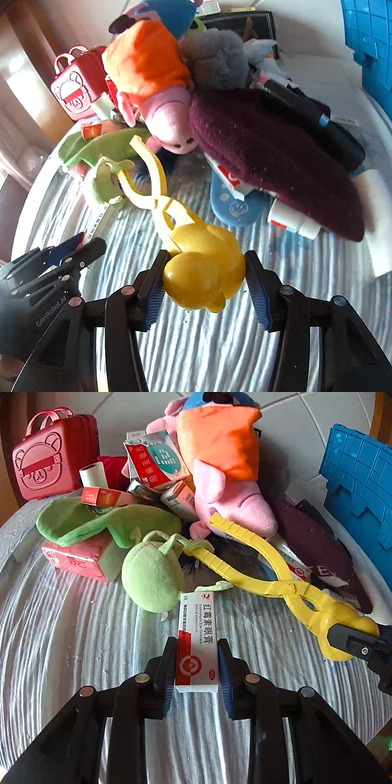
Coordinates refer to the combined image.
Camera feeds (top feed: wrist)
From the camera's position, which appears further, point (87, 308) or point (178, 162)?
point (178, 162)

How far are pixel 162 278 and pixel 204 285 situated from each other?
0.079ft

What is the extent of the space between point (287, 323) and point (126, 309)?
0.066 meters

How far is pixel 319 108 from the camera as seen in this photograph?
17.3 centimetres

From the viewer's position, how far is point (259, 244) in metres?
0.173

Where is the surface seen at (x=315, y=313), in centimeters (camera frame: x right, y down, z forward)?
(5.2, 5.2, 5.7)

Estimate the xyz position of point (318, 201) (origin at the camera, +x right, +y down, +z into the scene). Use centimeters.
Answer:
(9.8, 0.4, 12.5)

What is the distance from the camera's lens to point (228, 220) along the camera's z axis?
0.625 ft

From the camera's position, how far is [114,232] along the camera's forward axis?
0.829 ft

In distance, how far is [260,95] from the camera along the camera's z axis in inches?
7.74

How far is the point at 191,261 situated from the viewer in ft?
0.300

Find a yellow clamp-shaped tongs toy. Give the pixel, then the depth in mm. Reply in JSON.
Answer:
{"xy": [204, 271], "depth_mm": 90}

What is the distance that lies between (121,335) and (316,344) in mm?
162

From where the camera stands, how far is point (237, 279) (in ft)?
0.329

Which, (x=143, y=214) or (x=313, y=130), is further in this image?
(x=143, y=214)

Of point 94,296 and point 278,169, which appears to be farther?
point 94,296

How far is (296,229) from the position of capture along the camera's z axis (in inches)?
6.16
